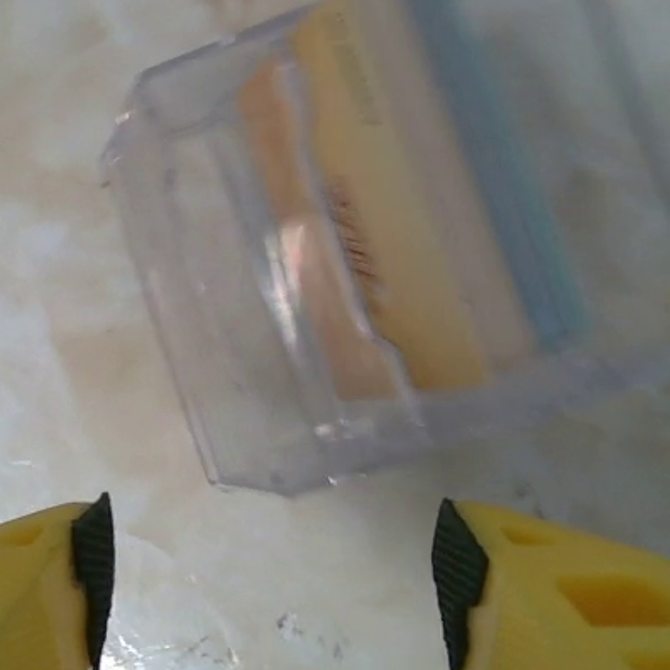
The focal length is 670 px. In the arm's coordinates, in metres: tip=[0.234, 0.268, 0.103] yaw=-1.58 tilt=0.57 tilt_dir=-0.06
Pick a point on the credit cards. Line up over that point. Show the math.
Credit cards: pixel (391, 234)
Going straight down, the gripper lands at: (259, 445)
Offset right in the picture ≈ 0.027 m
Offset up in the picture ≈ 0.050 m
Picture right, in the arm's axes = (cos(yaw), sin(yaw)) = (cos(-1.58), sin(-1.58)) = (-0.009, -1.000)
Picture up, in the arm's axes = (-sin(yaw), cos(yaw)) = (1.000, -0.009)
Move = offset right * picture right + offset up * picture up = 0.027 * (-0.009, -1.000) + 0.050 * (1.000, -0.009) = (0.050, -0.027) m
Goal = tip + move = (0.234, 0.268) + (0.050, -0.027) = (0.284, 0.241) m
Length of the move = sqrt(0.050^2 + (-0.027)^2) = 0.057 m
Lined up already (within 0.02 m)? 0.057 >= 0.02, so no
